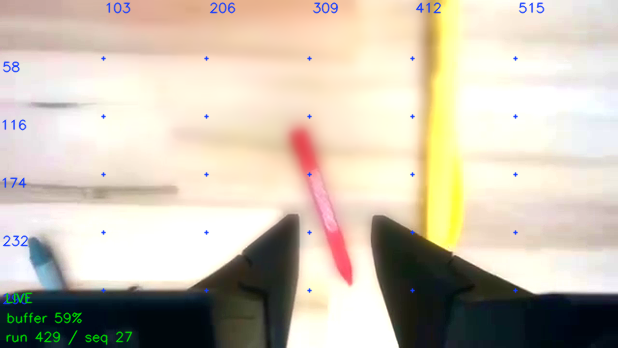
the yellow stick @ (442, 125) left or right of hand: Right
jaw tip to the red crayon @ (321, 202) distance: 4.7 centimetres
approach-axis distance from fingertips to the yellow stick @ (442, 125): 4.4 centimetres
